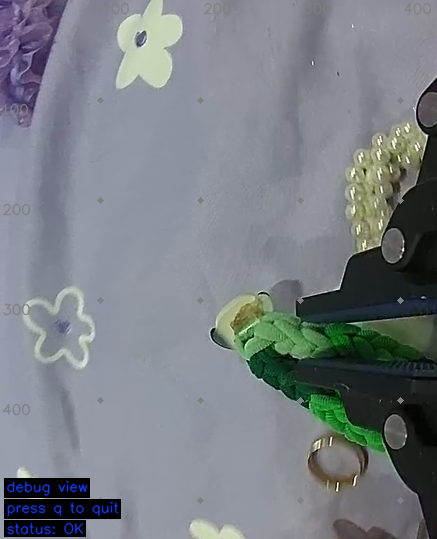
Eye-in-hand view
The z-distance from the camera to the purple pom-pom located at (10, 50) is 177 millimeters.
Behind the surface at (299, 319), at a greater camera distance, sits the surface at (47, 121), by 61 millimeters.
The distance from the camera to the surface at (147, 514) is 220 millimeters.
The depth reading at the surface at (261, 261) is 160 millimeters.
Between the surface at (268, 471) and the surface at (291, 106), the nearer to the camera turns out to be the surface at (291, 106).
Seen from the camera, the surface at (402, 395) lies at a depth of 78 millimeters.
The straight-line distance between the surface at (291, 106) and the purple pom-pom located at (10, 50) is 134 millimeters.
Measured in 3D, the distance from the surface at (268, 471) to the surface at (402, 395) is 117 millimeters.
